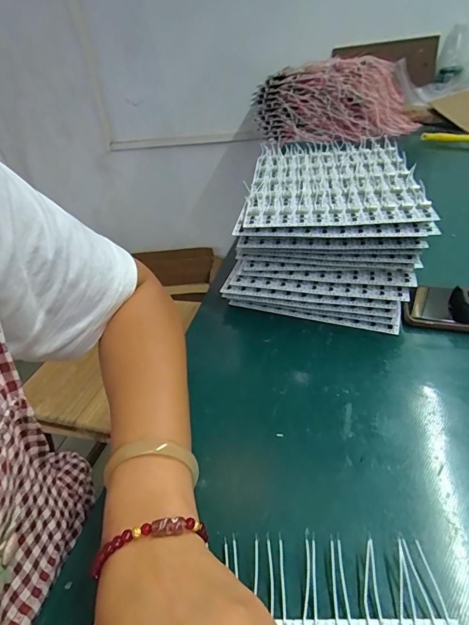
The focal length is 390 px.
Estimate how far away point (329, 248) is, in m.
0.46
